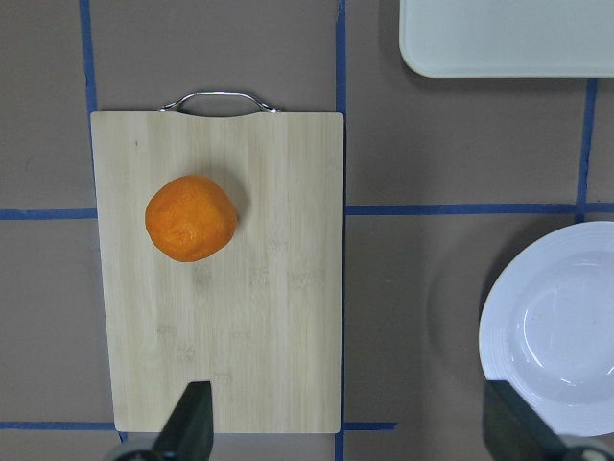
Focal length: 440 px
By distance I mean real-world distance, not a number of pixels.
How far would I have to move to get from the spot at (307, 332) to the spot at (235, 26) in a straight line?

307 millimeters

Check: the spot at (596, 66) nearer than 900 millimeters to camera? Reply YES or NO.

YES

Give the 3D distance separating the spot at (596, 66) and the spot at (109, 34).

463 millimeters

Along the viewing direction, how far away is the spot at (235, 26)?

419 millimeters

Can you measure the spot at (40, 160) to the spot at (120, 115)?

99 millimeters

Could you estimate how much farther the spot at (307, 332) is from the camera than the spot at (202, 229)?

82 millimeters

